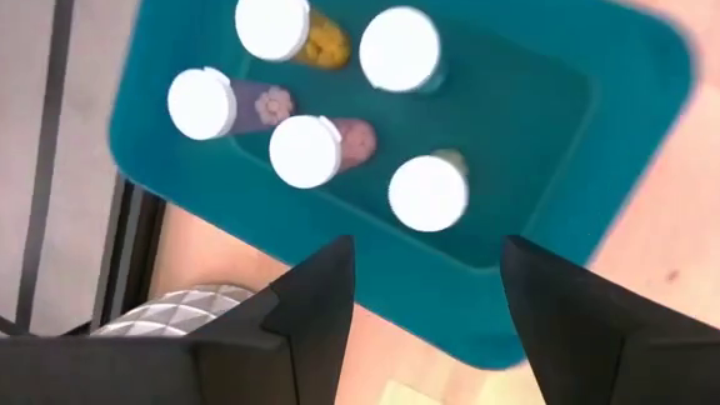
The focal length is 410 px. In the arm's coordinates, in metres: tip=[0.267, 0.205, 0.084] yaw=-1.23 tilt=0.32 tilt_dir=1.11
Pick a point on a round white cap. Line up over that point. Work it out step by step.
Round white cap: at (428, 194)
Where the gripper would land: (442, 230)
Error right in the picture: about -0.005 m
Error up in the picture: about 0.012 m
Picture right, in the arm's axes = (cos(yaw), sin(yaw)) = (cos(-1.23), sin(-1.23)) = (0.334, -0.942)
Picture up, in the arm's axes = (-sin(yaw), cos(yaw)) = (0.942, 0.334)
Move = error right * picture right + error up * picture up = -0.005 * (0.334, -0.942) + 0.012 * (0.942, 0.334) = (0.010, 0.009) m
Target = tip + move = (0.267, 0.205) + (0.010, 0.009) = (0.277, 0.214) m
Distance to move = sqrt(0.010^2 + 0.009^2) = 0.013 m
Lined up before moving (within 0.02 m)? 0.013 < 0.02, so yes
